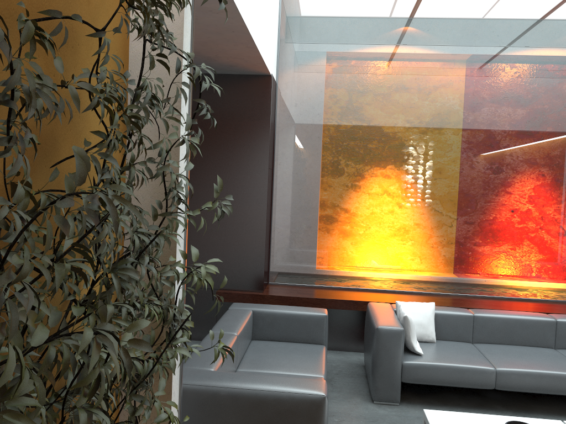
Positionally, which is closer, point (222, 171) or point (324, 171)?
point (222, 171)

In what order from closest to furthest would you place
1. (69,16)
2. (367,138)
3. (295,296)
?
1. (69,16)
2. (295,296)
3. (367,138)

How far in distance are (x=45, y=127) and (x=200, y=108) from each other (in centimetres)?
66

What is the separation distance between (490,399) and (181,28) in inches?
156

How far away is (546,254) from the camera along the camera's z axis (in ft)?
18.5

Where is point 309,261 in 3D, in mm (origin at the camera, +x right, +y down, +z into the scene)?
(322, 600, 5879)

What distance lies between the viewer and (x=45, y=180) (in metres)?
1.61

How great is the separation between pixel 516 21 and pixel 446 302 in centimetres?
326

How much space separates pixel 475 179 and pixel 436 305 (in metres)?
1.56

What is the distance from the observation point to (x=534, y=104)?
219 inches

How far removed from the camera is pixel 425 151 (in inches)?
224

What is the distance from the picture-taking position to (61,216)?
83 cm

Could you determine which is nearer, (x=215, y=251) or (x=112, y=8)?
(x=112, y=8)

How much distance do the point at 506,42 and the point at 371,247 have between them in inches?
110

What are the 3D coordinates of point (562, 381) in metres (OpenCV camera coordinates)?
(2.25, 1.37, 3.95)

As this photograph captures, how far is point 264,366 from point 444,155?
331 cm

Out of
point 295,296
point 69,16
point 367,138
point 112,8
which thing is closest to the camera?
point 69,16

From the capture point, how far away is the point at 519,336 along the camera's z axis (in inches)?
182

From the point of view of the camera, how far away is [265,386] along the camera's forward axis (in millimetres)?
2755

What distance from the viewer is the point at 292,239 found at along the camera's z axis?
232 inches

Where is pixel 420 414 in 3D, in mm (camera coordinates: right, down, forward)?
(1107, 1637, 3951)

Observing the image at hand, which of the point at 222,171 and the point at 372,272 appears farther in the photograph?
the point at 372,272

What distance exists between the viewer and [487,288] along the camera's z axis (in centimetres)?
570
